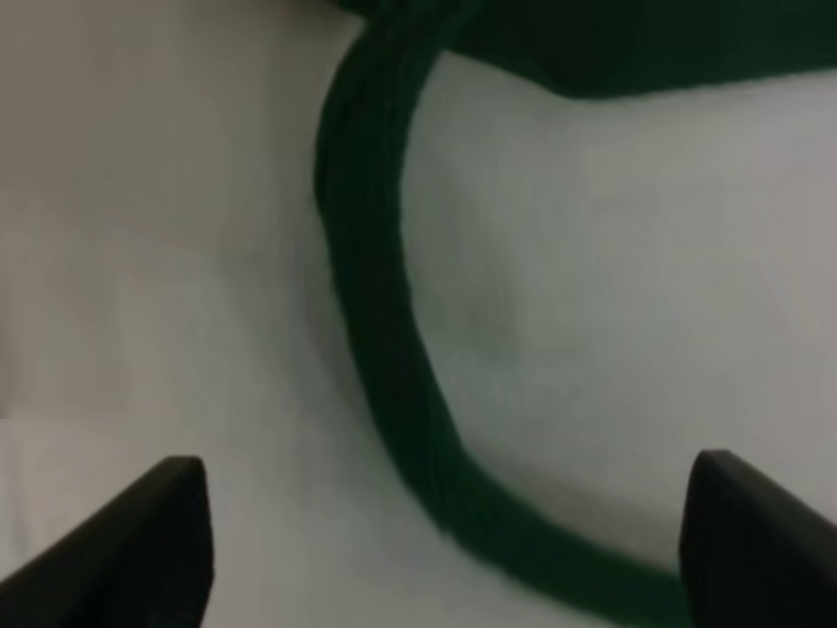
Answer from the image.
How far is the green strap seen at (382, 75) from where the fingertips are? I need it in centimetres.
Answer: 8.5 cm
